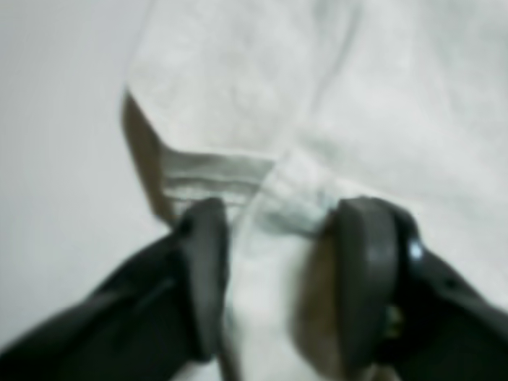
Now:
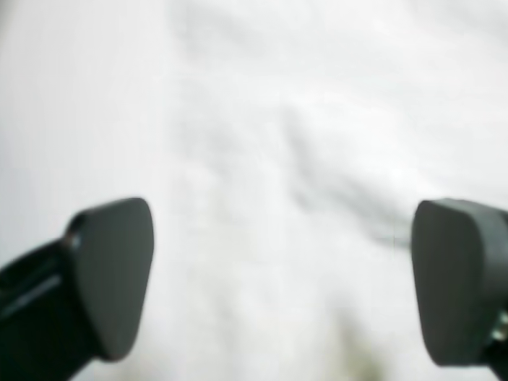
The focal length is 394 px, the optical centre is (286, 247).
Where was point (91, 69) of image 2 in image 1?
out of view
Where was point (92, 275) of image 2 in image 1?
on the gripper
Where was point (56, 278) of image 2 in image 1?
on the gripper
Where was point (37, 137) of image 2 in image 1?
out of view
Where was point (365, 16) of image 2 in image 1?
out of view
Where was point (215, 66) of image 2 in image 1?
out of view
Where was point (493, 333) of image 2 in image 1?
on the gripper
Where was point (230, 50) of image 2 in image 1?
out of view
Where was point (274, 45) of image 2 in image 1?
out of view
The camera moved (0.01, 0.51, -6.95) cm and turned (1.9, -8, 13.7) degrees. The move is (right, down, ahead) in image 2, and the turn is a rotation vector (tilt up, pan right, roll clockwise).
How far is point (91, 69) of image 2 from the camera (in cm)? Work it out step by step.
Same point in image 1: out of view, so can't triangulate
Depth ~ 22.3 cm
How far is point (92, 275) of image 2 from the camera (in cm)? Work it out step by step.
Same point in image 1: it moves with the camera, so can't triangulate
Depth ~ 7.6 cm
